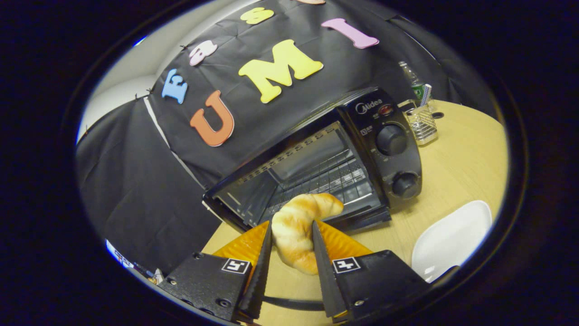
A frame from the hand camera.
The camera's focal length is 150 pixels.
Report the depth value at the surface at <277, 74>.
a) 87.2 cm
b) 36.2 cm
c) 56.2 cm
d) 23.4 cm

c

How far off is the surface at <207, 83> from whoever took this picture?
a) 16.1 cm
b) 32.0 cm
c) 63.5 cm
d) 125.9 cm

c

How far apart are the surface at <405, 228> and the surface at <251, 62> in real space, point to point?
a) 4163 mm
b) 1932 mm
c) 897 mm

c

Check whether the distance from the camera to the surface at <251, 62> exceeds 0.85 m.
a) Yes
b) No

b

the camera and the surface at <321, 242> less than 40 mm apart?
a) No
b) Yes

a

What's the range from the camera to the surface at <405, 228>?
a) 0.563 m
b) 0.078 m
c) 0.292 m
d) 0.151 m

d

